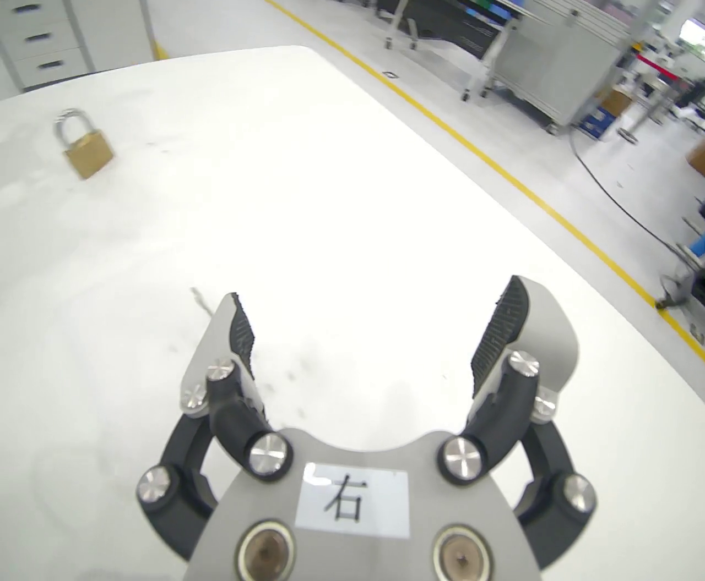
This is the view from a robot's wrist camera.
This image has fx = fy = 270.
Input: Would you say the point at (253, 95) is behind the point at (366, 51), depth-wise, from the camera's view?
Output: no
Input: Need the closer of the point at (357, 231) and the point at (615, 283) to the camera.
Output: point at (357, 231)
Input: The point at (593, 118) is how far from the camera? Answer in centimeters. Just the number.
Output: 246.1
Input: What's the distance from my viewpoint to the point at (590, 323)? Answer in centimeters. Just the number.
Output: 28.1
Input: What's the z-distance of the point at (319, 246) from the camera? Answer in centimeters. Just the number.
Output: 26.7
